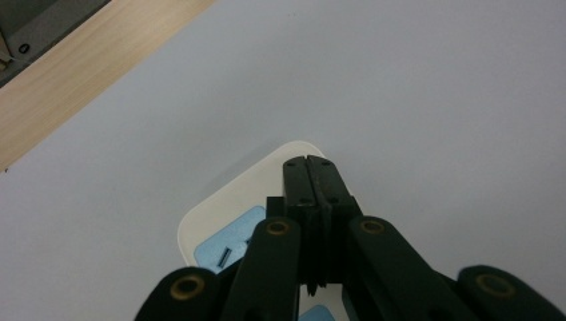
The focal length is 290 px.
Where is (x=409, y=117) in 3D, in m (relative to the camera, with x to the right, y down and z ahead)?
(0.064, -0.022, 0.147)

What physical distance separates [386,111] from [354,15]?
64 millimetres

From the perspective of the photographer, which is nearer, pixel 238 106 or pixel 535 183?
pixel 535 183

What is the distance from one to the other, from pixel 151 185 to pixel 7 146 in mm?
155

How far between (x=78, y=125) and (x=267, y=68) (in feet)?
0.426

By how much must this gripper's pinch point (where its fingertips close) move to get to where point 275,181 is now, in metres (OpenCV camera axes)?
(-0.013, 0.001, 0.001)

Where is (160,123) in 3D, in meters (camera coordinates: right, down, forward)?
(-0.074, -0.022, 0.175)

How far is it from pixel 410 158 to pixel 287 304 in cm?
11.3

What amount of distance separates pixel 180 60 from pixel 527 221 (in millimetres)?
203

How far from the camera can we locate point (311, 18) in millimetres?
175

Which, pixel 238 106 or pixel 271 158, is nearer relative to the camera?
pixel 271 158

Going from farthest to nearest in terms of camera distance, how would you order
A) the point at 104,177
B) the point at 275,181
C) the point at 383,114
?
the point at 104,177
the point at 383,114
the point at 275,181

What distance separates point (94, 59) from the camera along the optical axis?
234 millimetres

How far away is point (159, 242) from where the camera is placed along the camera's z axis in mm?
154

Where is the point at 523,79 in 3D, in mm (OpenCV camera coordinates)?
(118, -40, 141)

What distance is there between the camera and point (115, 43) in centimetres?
23.5

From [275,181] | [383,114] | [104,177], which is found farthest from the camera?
[104,177]

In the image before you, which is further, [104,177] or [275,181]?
[104,177]

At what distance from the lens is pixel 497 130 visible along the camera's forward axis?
0.449ft

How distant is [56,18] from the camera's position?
1276 millimetres

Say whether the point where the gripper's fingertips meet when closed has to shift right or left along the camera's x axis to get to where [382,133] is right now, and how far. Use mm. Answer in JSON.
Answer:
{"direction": "right", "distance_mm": 41}

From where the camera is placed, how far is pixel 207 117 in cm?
17.0

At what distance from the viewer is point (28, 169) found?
7.34 inches

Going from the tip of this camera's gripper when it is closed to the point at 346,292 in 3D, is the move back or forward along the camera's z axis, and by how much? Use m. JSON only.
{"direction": "back", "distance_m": 0.036}

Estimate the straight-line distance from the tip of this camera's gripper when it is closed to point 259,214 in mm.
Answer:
24

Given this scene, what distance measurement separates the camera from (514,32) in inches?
5.86

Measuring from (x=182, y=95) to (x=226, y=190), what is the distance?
0.085 meters
